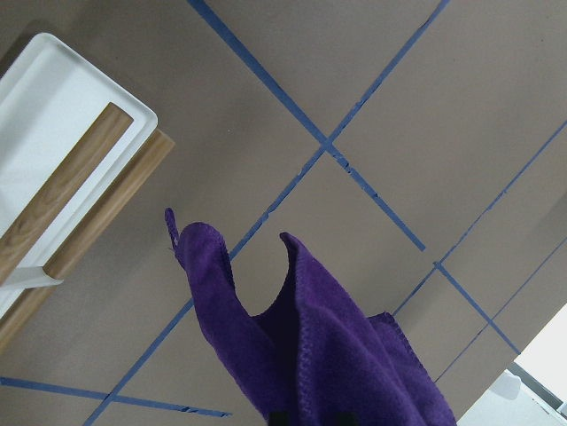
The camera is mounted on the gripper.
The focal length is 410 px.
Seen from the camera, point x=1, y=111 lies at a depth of 30.0 cm.
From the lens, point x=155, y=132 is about 26.7 cm away.
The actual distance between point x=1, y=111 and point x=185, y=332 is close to 31.4 cm.
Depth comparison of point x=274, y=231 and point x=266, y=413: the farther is point x=274, y=231.
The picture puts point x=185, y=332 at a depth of 50.7 cm.
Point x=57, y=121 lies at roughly 32.2 cm from the camera.
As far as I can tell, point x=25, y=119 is 31.0 cm from the camera.
